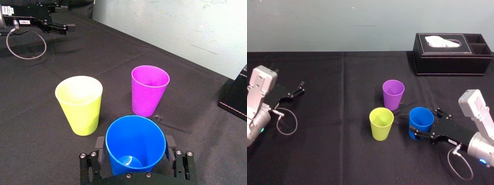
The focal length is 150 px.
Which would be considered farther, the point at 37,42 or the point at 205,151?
the point at 37,42

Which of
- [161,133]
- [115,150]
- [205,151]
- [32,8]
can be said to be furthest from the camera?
[32,8]

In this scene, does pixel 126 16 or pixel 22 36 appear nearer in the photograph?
pixel 22 36

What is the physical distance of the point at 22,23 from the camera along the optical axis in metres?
0.348

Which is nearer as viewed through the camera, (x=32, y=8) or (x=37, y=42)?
(x=32, y=8)

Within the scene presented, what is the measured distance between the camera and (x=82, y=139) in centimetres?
24.4

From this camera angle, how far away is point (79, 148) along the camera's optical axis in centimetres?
23.2

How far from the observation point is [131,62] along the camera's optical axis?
1.463 ft

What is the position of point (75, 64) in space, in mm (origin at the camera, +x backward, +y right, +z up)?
(-414, -134, 84)

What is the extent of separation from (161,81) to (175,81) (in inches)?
5.17

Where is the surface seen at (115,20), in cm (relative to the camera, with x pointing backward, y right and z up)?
(-99.9, -6.3, 49.5)

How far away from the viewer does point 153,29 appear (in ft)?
2.706

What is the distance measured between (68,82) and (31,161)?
0.123 metres

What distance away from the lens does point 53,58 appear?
42.6cm

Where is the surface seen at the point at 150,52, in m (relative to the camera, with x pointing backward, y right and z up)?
(-0.507, 0.085, 0.141)

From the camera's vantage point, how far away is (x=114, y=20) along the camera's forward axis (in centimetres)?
100.4

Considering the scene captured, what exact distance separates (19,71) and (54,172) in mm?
282

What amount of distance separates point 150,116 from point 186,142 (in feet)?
0.252

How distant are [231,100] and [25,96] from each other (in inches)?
16.47

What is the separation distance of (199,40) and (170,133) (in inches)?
22.67

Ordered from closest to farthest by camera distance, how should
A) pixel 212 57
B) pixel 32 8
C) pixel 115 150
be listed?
pixel 115 150 < pixel 32 8 < pixel 212 57

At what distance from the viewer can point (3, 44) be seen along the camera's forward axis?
459mm

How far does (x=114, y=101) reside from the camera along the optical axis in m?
0.317
